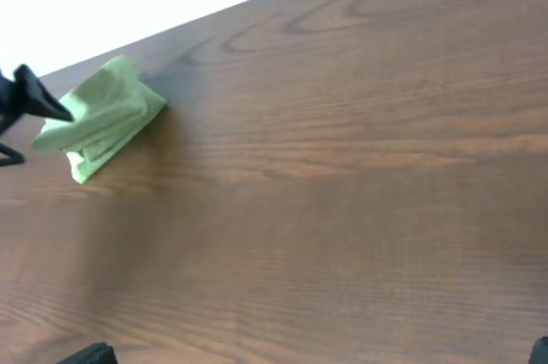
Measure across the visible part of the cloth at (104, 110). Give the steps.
True span: about 14.3 cm
Endpoints: (61, 151), (138, 80)
Span in the image = sqrt((138 - 61)^2 + (151 - 80)^2) = 105 px
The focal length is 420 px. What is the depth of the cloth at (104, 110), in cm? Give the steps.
Distance from the camera = focal length * true span / span in the image = 420 * 14.3 / 105 = 57.2 cm
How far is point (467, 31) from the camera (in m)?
0.409
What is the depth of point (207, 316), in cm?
38.7
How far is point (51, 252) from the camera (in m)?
0.567
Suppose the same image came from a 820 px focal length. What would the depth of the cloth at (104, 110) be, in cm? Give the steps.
Distance from the camera = focal length * true span / span in the image = 820 * 14.3 / 105 = 111.7 cm
